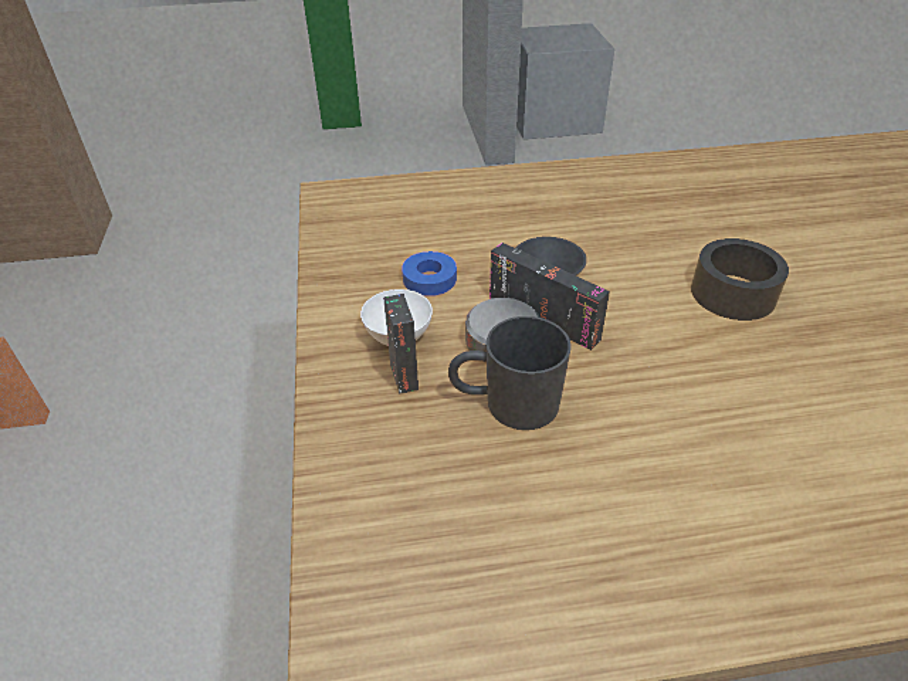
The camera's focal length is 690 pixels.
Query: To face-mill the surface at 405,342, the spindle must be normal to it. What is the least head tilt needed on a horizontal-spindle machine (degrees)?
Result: approx. 0°
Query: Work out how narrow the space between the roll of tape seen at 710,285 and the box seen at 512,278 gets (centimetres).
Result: approx. 14.5 centimeters
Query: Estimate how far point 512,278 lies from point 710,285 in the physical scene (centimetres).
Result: approx. 23.4 centimeters
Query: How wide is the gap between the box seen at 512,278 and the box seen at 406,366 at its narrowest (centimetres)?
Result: approx. 14.5 centimeters
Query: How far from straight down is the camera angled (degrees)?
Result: approx. 47°
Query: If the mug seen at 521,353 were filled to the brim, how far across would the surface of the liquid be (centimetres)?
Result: approx. 7.6 centimeters
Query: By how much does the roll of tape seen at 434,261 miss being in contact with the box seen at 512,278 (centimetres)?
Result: approx. 5.1 centimeters
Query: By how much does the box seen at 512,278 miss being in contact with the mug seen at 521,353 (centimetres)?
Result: approx. 7.2 centimeters
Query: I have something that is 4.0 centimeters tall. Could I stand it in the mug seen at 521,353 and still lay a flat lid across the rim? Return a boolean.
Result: true
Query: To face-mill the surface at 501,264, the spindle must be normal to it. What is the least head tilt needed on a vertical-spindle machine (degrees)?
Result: approx. 89°
